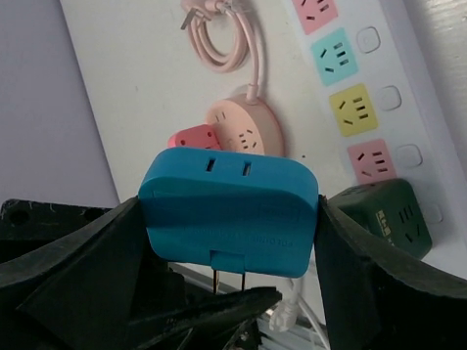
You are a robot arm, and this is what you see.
**Question:** After rotating the image 180 degrees, does the blue plastic plug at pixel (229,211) appear to the left of the dark green cube adapter?
**Answer:** no

**Question:** If you guide a person facing the camera toward the dark green cube adapter by clock directions, with 12 straight ahead, is it closer to 9 o'clock or 3 o'clock?
**Answer:** 9 o'clock

